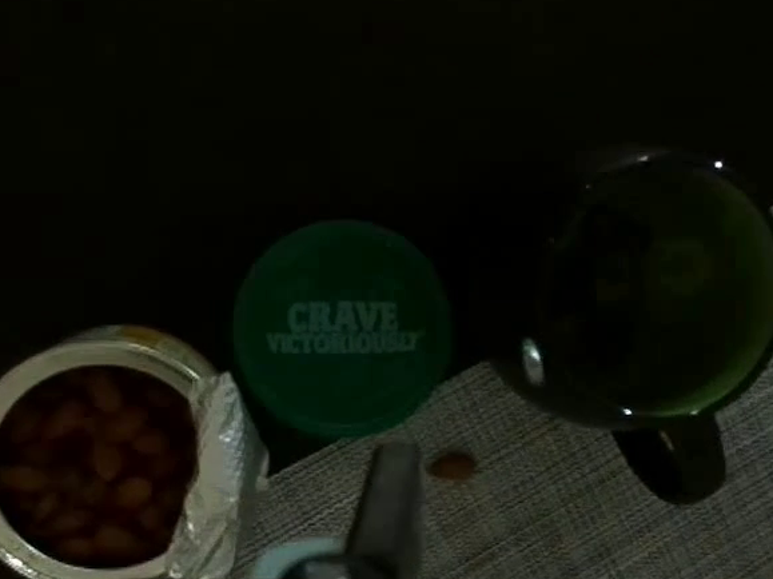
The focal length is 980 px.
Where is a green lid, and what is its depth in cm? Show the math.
Position in the image: (338, 303)
Opposite edges: (234, 329), (449, 329)
Size in pixels = 449 - 234 = 215 px
Actual size ≈ 8.4 cm
Distance from the camera = focal length * actual size / size in pixels = 980 * 8.4 / 215 = 38.3 cm
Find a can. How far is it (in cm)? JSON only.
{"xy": [124, 346], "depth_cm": 31.8}
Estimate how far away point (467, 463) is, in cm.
41.1
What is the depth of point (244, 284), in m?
0.38
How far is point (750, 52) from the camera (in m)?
0.42
